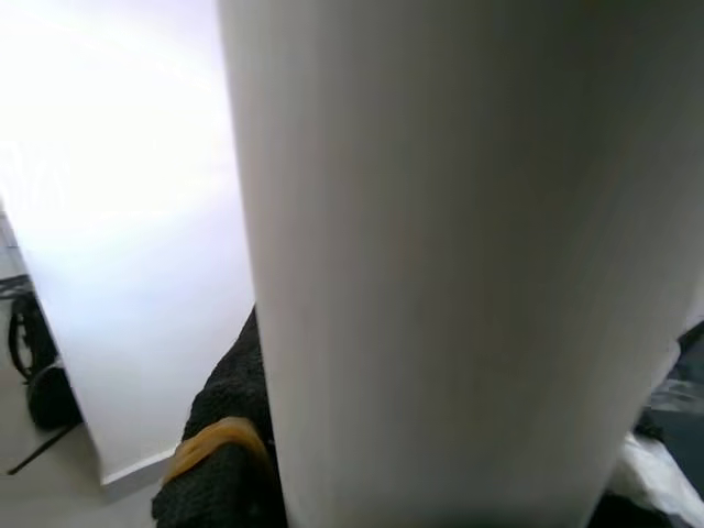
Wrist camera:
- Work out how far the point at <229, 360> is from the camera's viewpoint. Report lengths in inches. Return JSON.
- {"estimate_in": 3}
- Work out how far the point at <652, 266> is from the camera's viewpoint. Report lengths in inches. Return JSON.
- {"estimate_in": 2}
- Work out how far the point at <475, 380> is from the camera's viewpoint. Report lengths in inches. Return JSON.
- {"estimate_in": 2}
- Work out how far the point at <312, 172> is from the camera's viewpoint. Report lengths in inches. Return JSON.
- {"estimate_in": 2}
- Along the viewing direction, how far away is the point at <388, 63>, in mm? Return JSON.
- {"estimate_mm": 40}
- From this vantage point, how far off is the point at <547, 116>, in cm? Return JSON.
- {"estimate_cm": 4}
